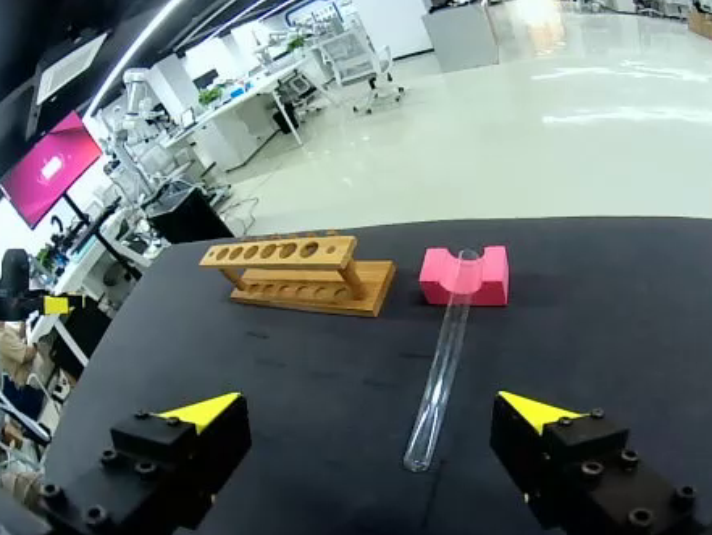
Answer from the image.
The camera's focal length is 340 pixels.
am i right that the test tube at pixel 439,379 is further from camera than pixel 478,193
no
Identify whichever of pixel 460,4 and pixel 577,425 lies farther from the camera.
pixel 460,4
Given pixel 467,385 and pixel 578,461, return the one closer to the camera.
pixel 578,461
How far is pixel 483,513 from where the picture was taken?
approx. 18 cm
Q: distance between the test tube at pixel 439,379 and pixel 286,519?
approx. 19 cm
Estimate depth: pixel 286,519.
approx. 23 cm
